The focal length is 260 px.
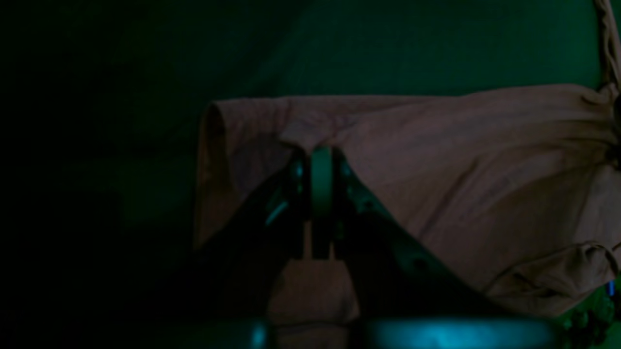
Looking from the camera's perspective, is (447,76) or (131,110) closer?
(131,110)

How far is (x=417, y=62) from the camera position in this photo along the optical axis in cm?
21.2

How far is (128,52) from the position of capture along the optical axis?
0.463ft

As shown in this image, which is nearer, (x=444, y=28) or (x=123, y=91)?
(x=123, y=91)

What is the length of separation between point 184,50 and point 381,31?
0.138 metres

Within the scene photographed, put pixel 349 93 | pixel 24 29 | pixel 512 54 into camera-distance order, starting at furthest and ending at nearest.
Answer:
pixel 512 54 > pixel 349 93 > pixel 24 29

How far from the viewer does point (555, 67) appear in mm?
275

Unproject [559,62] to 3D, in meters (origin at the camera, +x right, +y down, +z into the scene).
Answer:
(0.261, -0.123, 0.277)

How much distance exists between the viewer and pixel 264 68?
0.167 m

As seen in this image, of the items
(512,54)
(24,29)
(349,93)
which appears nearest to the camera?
(24,29)

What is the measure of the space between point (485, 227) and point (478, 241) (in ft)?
0.050

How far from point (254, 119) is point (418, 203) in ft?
0.510

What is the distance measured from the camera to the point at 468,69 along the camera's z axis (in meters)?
0.233

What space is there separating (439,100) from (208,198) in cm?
19.8

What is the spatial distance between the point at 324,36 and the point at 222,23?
6.7 centimetres

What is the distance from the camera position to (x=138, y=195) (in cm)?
15.0

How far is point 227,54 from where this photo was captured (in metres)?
0.158

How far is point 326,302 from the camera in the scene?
198mm

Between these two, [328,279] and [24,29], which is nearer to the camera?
[24,29]

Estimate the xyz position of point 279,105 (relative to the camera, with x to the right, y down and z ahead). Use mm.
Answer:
(-23, -45, 166)

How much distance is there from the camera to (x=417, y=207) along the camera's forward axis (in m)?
0.230

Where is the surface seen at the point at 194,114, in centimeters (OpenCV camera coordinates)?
(-7.1, -3.7, 15.6)
